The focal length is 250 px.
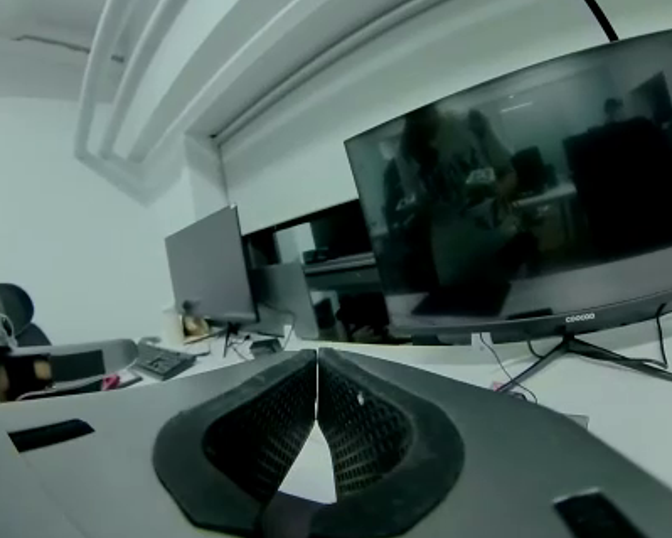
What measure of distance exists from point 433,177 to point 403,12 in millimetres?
724

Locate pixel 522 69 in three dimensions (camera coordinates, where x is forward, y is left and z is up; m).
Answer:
(0.236, -0.262, 0.255)

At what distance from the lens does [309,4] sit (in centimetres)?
55.0

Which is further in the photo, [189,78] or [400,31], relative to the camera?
[189,78]

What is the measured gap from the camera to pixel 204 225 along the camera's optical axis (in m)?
0.776

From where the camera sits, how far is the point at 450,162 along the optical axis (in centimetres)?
32.9

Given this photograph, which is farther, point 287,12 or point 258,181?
point 258,181

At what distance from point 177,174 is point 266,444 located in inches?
59.14

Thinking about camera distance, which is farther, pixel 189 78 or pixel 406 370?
pixel 189 78

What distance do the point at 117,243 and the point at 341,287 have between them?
4.993ft

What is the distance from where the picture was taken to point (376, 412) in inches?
3.03

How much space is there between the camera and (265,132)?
102.5 centimetres

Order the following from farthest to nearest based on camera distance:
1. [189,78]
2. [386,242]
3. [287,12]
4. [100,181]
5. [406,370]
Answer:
[100,181], [189,78], [287,12], [386,242], [406,370]

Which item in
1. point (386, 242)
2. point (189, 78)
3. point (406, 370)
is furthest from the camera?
point (189, 78)

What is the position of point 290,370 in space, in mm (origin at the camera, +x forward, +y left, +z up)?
(94, 17, -39)

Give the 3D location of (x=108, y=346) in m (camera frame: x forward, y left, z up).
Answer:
(0.152, 0.172, -0.067)

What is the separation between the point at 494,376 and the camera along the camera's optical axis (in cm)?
39.9

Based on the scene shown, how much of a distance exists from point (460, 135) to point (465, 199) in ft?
0.301

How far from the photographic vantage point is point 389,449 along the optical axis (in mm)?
72

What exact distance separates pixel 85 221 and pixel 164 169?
2.182 ft

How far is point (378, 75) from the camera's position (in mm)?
702

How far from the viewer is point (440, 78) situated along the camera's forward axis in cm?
61.1

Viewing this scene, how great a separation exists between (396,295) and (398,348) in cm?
23.5
